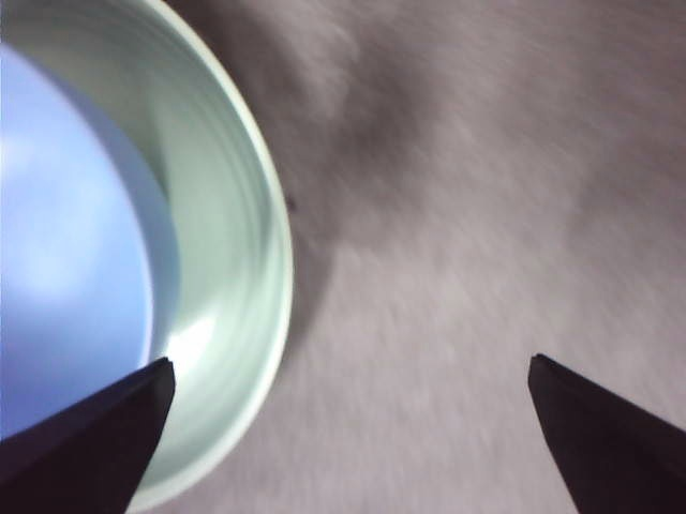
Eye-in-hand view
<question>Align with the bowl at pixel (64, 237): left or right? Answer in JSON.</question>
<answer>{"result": "left"}</answer>
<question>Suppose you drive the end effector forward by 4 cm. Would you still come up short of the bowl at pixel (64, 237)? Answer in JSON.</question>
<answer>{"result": true}</answer>
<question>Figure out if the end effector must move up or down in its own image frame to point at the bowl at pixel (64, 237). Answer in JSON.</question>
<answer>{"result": "up"}</answer>
